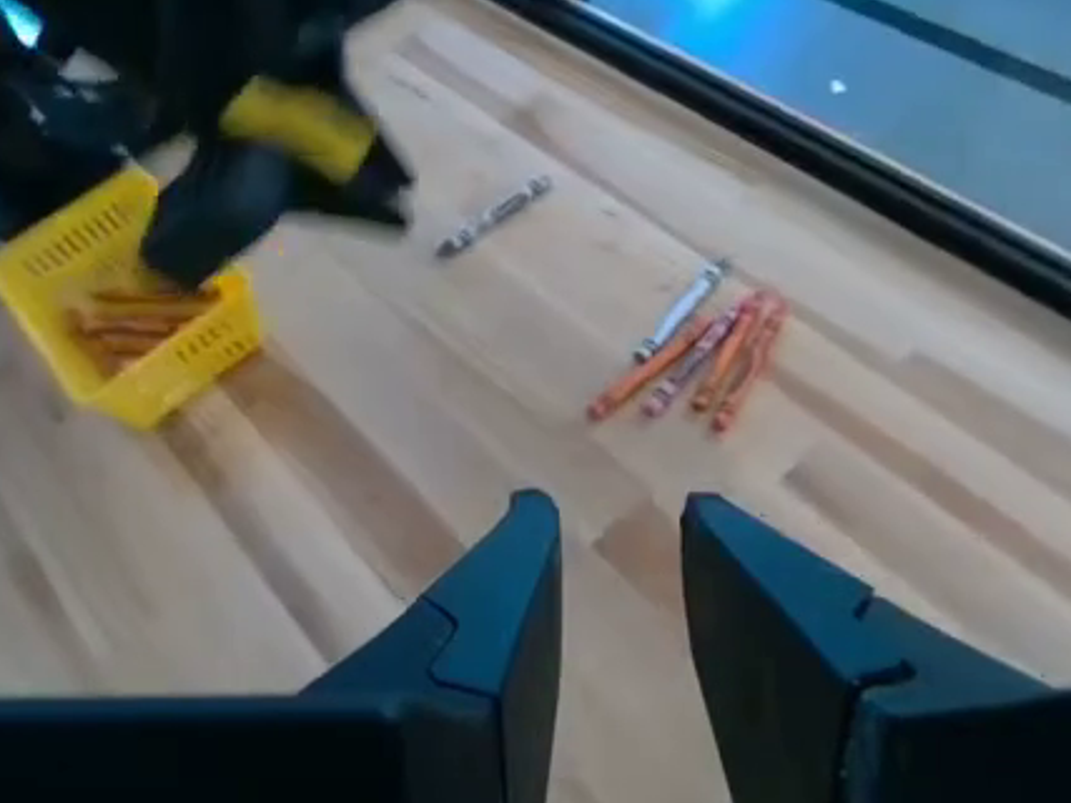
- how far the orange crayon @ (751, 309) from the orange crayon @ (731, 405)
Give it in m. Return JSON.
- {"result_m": 0.067}
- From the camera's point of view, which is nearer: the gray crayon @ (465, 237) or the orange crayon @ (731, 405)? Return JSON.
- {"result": "orange crayon"}
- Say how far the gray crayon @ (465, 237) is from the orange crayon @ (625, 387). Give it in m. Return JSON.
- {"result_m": 0.161}
